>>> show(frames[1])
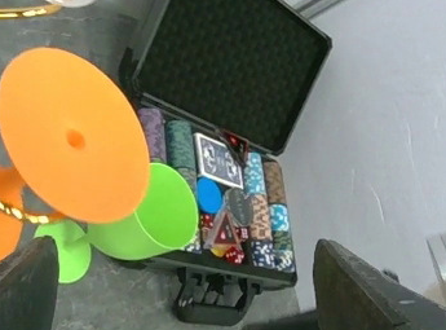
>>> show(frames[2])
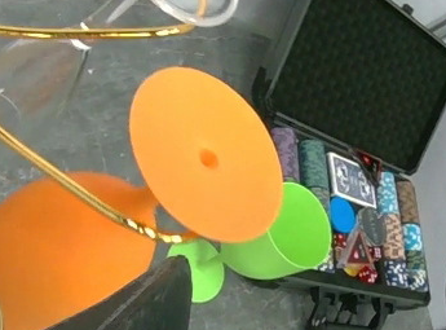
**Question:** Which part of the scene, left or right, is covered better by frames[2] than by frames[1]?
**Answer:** Left.

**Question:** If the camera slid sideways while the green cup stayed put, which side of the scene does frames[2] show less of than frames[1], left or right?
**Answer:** Right.

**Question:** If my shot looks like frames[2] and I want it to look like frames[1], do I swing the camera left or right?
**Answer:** Right.

